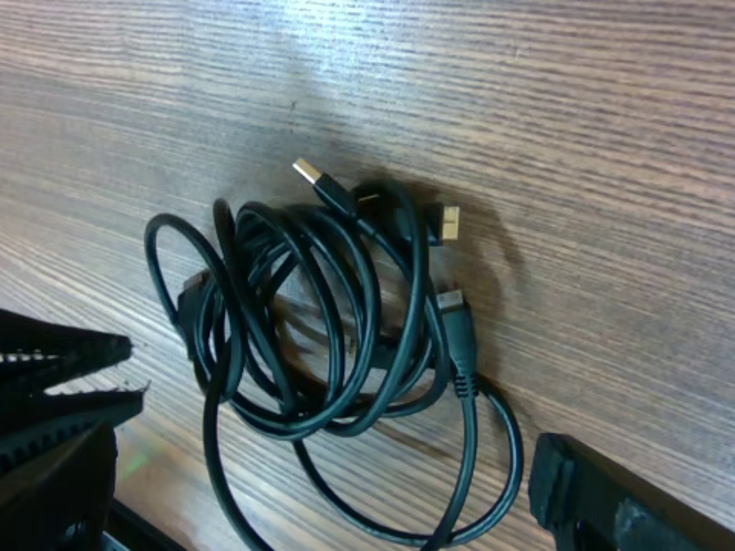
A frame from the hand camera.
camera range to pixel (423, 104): 0.18 meters
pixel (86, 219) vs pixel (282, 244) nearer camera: pixel (282, 244)
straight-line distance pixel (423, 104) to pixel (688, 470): 0.17 meters
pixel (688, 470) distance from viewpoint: 0.19 meters
